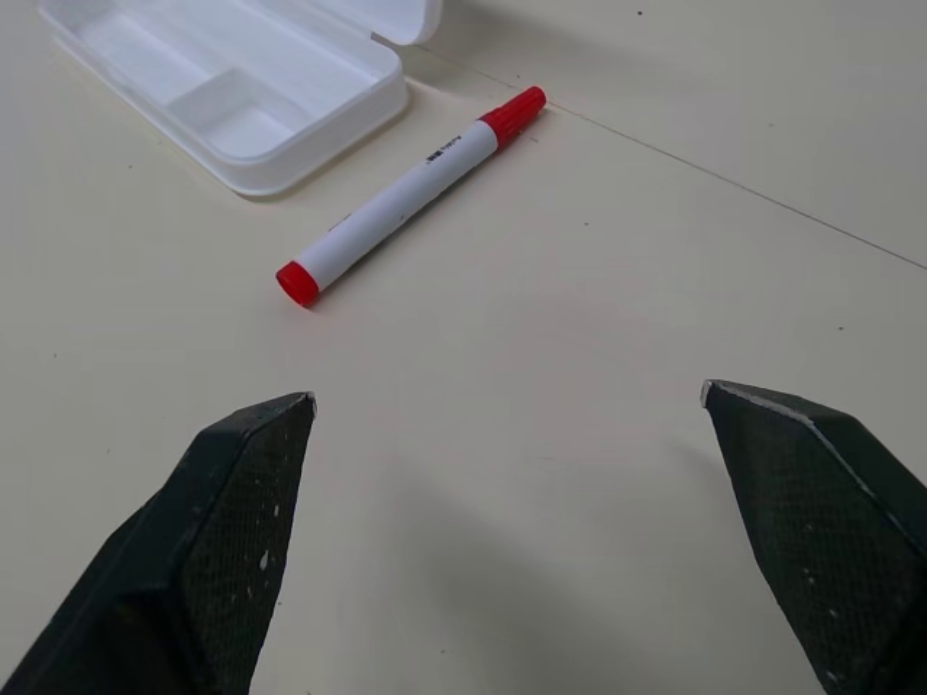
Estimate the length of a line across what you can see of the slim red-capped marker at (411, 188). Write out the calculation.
Actual span ≈ 1.3 cm
Opposite edges: (402, 176), (424, 205)
Span in pixels = √((424 - 402)² + (205 - 176)²) = 36 px
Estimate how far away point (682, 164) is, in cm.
22.2
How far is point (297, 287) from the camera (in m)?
0.185
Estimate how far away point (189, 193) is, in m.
0.226
